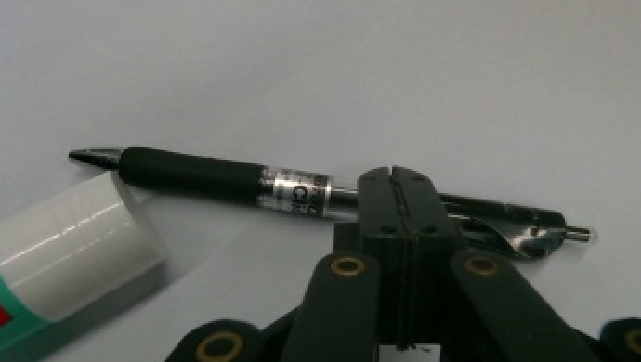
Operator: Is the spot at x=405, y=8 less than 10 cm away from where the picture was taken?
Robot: No
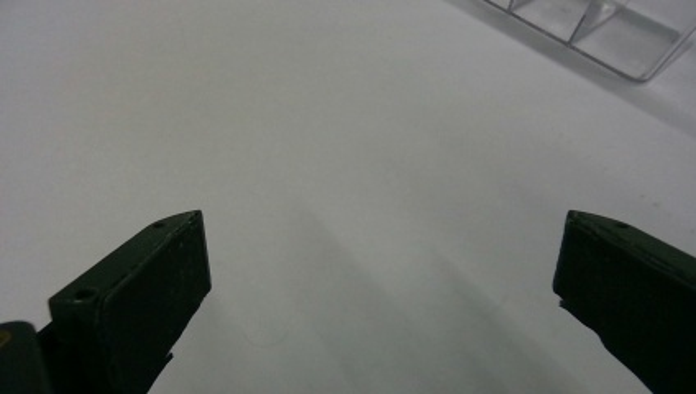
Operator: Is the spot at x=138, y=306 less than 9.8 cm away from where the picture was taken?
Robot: Yes
